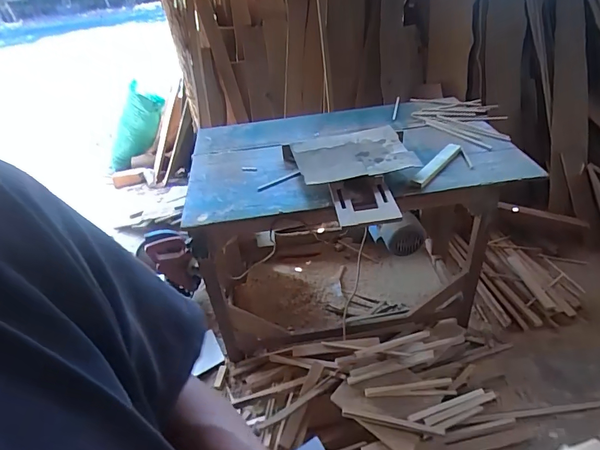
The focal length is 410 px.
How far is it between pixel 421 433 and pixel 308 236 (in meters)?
1.053

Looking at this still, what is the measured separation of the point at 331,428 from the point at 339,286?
698 millimetres

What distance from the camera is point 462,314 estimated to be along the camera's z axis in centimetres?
166.6

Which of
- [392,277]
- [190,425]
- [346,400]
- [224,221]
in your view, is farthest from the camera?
[392,277]

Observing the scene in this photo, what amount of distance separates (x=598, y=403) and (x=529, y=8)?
1850 millimetres

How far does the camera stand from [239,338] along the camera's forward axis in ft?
5.288

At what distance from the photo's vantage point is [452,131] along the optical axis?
1.614 m

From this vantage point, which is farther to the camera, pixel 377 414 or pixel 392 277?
pixel 392 277

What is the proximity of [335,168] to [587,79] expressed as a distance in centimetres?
158.0

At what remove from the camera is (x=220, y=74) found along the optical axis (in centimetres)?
246.7

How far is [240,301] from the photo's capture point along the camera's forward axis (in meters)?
1.893

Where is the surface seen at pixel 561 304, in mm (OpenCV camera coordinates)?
(1132, 345, 1766)

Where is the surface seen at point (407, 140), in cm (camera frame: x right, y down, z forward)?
(43.8, -34.5, 165.7)

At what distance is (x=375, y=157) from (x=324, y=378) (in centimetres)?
82.2

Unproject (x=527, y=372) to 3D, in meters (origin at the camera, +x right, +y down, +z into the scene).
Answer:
(0.877, 0.569, 1.574)

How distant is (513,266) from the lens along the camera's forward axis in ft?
6.319

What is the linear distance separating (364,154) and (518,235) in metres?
1.145

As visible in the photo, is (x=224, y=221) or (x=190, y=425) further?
(x=224, y=221)

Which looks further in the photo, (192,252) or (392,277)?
(392,277)

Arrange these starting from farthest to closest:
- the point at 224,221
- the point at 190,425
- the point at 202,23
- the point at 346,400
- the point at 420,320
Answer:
1. the point at 202,23
2. the point at 420,320
3. the point at 346,400
4. the point at 224,221
5. the point at 190,425

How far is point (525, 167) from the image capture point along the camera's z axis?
51.46 inches

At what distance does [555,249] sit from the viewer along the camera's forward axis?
1984 mm

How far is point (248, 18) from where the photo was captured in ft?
8.074
